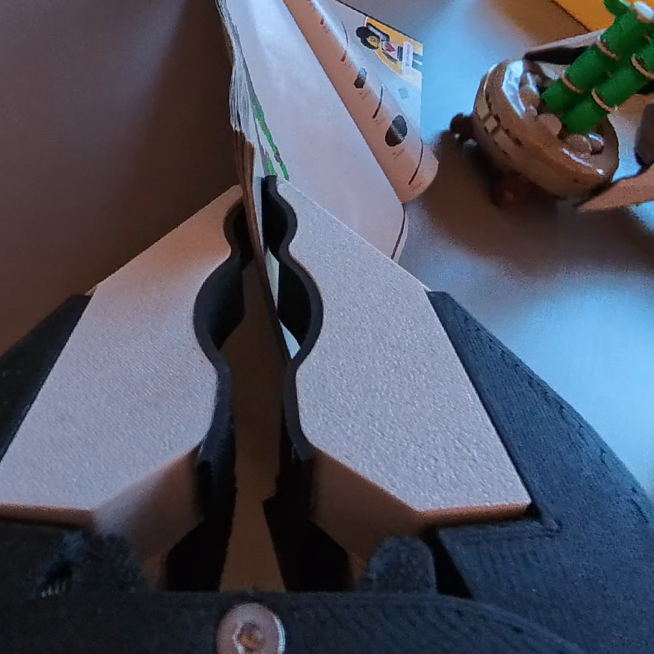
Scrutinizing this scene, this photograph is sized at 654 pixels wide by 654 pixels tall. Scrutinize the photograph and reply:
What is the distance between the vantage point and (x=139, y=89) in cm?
27.8

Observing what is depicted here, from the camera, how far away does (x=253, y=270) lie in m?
0.264

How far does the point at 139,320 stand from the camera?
8.9cm

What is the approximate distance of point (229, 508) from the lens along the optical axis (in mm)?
215

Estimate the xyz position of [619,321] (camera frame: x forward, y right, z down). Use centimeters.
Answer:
(38.0, 17.7, -0.7)

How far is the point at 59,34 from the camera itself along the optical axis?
0.268m

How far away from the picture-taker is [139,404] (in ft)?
0.253

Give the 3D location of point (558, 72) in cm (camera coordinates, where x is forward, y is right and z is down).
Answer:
(36.9, 14.8, -16.6)

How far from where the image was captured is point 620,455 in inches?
12.84

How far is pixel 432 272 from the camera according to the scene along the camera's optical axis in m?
0.321

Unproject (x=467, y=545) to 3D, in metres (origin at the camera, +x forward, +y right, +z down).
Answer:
(0.067, 0.014, 0.022)

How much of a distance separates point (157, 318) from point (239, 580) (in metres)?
0.148

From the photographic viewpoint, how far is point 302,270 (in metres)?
0.101
